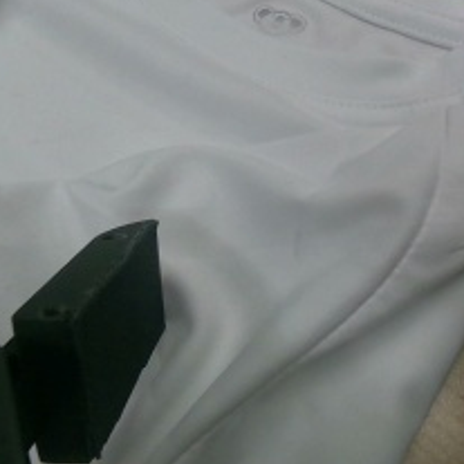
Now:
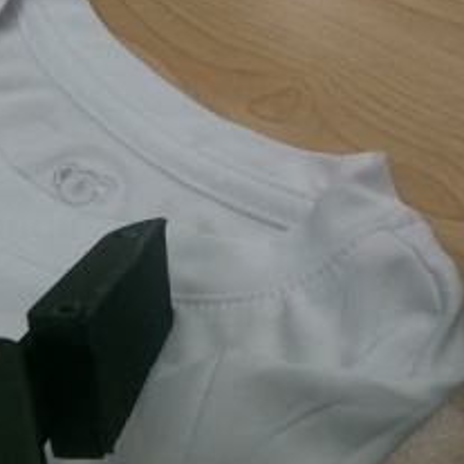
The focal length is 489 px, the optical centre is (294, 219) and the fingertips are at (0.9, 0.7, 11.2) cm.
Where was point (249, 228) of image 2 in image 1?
[424, 49]
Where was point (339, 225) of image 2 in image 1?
out of view
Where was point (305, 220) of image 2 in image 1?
out of view
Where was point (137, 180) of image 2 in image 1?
[324, 17]
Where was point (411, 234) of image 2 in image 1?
out of view
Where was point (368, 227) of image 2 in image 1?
out of view
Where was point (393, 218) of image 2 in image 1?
out of view
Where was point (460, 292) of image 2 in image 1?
out of view
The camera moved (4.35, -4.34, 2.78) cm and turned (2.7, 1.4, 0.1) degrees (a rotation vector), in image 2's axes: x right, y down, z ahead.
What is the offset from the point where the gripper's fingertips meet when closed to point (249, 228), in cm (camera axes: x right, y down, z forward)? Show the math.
In image 1: (424, 49)
Lens distortion: small
Without the rotation = (424, 49) rotated by (-2.7, -1.4, -0.1) degrees = (409, 75)
Parallax in x = 409 - 249 = 160 px
Pixels from centre = 409 - 294 = 115 px
Depth = (focal length * move right - pixels from centre * move ahead) / parallax = (489 * 4.35 - 115 * 2.78) / 160 = (2127.15 - 319.7) / 160 = 1807.45 / 160 = 11.3 cm
Right of the camera = (x - centre x) * depth / focal length = (249 - 294) * 11.3 / 489 = -1.0 cm
Down from the camera = (y - centre y) * depth / focal length = (228 - 219) * 11.3 / 489 = 0.2 cm
Offset = (right, down, depth) - fingertips = (-1.0, 0.2, 11.3) - (0.9, 0.7, 11.2) = (-1.9, -0.5, 0.1) cm
Between the fingers? yes
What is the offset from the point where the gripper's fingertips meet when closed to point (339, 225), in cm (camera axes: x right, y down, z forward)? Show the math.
In image 1: out of view, so can't triangulate
Depth by eye ≈ 10.1 cm
Right of the camera = (x - centre x) * depth / focal length = (339 - 294) * 10.1 / 489 = 0.9 cm
Down from the camera = (y - centre y) * depth / focal length = (225 - 219) * 10.1 / 489 = 0.1 cm
Offset = (right, down, depth) - fingertips = (0.9, 0.1, 10.1) - (0.9, 0.7, 11.2) = (0.0, -0.6, -1.1) cm
Between the fingers? yes
